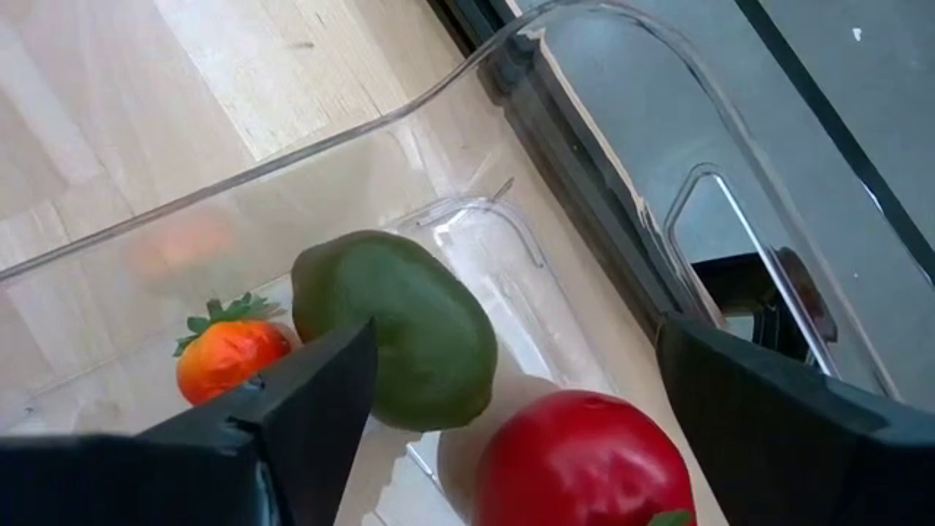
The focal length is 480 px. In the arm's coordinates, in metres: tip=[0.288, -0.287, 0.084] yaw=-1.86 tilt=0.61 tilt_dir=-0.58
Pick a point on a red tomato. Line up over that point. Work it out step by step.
Red tomato: pixel (582, 465)
Where the gripper would land: (489, 349)
Gap right in the image ≈ 0.025 m
Gap up in the image ≈ -0.030 m
Image right, in the arm's axes = (cos(yaw), sin(yaw)) = (cos(-1.86), sin(-1.86)) = (-0.285, -0.958)
Image up, in the arm's axes = (-sin(yaw), cos(yaw)) = (0.958, -0.285)
Move = gap right × image right + gap up × image up = 0.025 × (-0.285, -0.958) + (-0.030) × (0.958, -0.285) = (-0.036, -0.015) m
New position = tip + move = (0.288, -0.287) + (-0.036, -0.015) = (0.252, -0.302) m
Distance to move = √((-0.036)² + (-0.015)²) = 0.039 m
Lined up before the move (within 0.02 m)? 0.039 ≥ 0.02, so no
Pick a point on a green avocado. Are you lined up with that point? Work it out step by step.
Green avocado: pixel (368, 276)
Where the gripper would land: (489, 349)
Gap right in the image ≈ -0.032 m
Gap up in the image ≈ 0.020 m
Image right, in the arm's axes = (cos(yaw), sin(yaw)) = (cos(-1.86), sin(-1.86)) = (-0.285, -0.958)
Image up, in the arm's axes = (-sin(yaw), cos(yaw)) = (0.958, -0.285)
Move = gap right × image right + gap up × image up = -0.032 × (-0.285, -0.958) + 0.020 × (0.958, -0.285) = (0.028, 0.025) m
New position = tip + move = (0.288, -0.287) + (0.028, 0.025) = (0.316, -0.262) m
Distance to move = √(0.028² + 0.025²) = 0.038 m
Lined up (within 0.02 m)? 0.038 ≥ 0.02, so no
